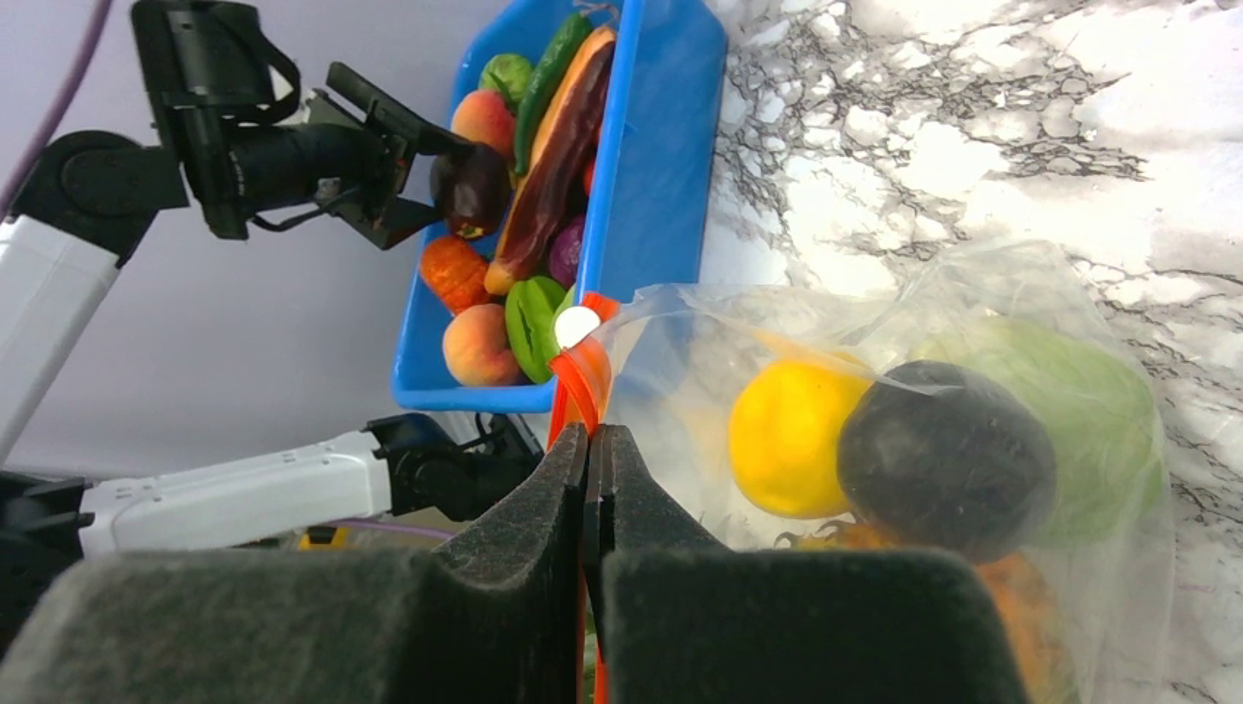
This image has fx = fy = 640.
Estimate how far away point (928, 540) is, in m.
0.209
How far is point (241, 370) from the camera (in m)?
0.719
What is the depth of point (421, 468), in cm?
52.5
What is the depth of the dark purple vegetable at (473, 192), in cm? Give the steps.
Actual span ≈ 6.9 cm
Endpoints: (460, 154), (488, 233)
Span in pixels = √((488 - 460)² + (233 - 154)²) = 84 px
Distance = focal length · actual span / span in pixels = 640 · 6.9 / 84 = 52.6 cm
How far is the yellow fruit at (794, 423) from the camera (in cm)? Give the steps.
Actual span ≈ 6.2 cm
Endpoints: (779, 514), (806, 362)
Span in pixels = √((806 - 779)² + (514 - 362)²) = 154 px
Distance = focal length · actual span / span in pixels = 640 · 6.2 / 154 = 25.8 cm
